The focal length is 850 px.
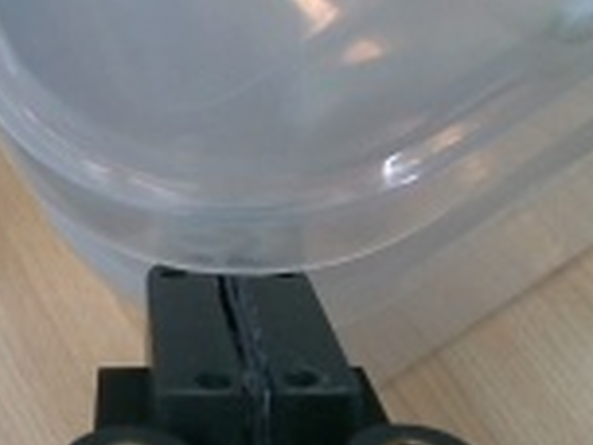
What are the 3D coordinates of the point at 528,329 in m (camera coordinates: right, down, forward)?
(0.054, 0.026, 0.212)

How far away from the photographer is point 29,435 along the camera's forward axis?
20.2 cm

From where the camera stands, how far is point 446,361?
209 millimetres

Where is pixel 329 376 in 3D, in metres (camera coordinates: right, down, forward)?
(0.003, 0.015, 0.082)

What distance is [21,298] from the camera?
21.8 centimetres

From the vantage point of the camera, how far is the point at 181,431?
78 mm

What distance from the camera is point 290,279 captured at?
110 mm

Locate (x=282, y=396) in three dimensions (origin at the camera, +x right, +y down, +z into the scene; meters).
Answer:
(-0.001, 0.016, 0.079)

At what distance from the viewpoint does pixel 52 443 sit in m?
0.20

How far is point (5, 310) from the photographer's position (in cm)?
21.7

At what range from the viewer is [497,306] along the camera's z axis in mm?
214

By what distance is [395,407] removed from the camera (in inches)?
8.03
